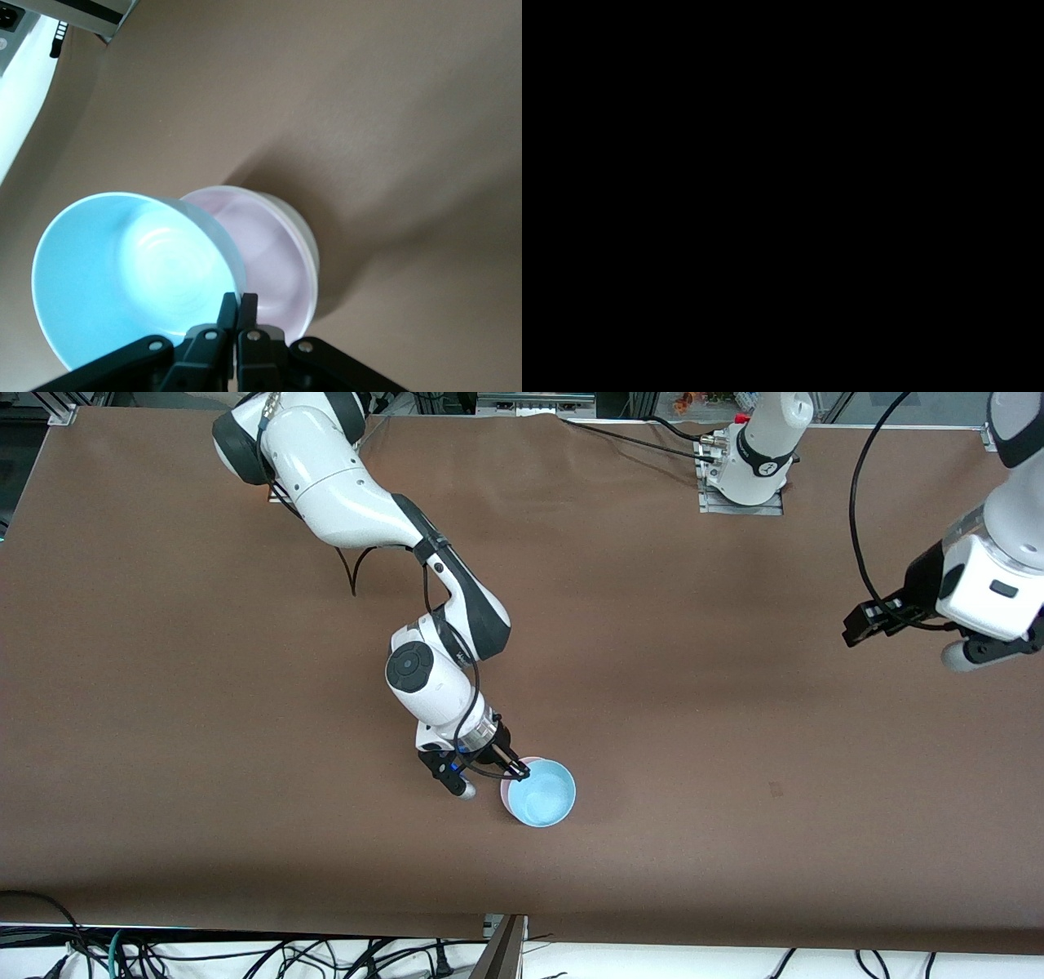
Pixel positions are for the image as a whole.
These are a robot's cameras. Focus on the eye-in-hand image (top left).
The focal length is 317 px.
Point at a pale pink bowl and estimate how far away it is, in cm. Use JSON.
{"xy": [272, 249], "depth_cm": 23.9}
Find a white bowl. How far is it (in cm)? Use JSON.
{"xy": [310, 239], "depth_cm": 22.3}
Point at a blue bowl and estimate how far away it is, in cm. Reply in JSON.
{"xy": [131, 269], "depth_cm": 19.6}
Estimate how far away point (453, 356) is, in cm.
19.9
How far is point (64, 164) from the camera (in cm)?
33.8
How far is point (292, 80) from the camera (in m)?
0.22
